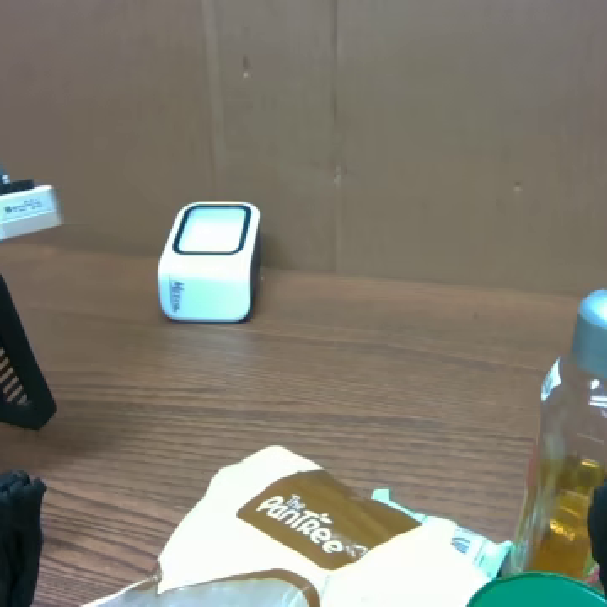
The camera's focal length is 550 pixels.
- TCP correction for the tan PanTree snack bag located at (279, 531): Left by 2 cm and down by 13 cm.
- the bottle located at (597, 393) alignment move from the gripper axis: Right by 10 cm and down by 5 cm.
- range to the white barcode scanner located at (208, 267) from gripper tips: 45 cm.
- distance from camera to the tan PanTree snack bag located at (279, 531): 25 cm.
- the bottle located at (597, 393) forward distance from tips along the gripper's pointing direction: 10 cm.
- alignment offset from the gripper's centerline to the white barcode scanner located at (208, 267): Left by 12 cm and down by 12 cm.
